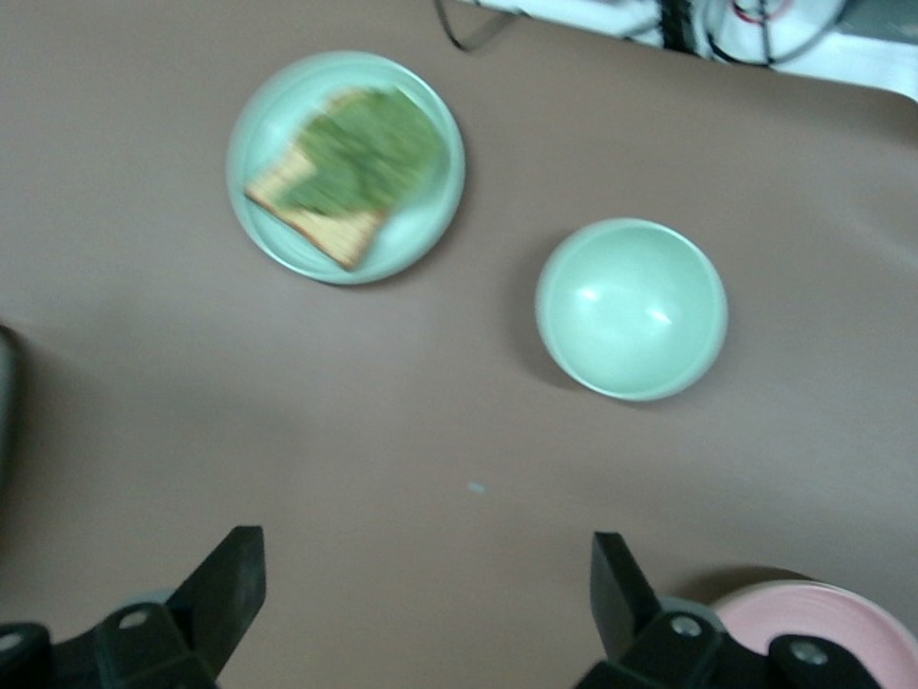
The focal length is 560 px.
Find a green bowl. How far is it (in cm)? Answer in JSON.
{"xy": [631, 307], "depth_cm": 45.4}
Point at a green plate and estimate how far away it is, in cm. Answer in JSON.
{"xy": [266, 138], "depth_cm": 49.1}
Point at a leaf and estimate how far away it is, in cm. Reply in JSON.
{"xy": [359, 144], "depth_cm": 46.7}
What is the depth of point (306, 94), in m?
0.495
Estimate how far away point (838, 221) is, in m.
0.457
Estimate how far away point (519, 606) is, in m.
0.455
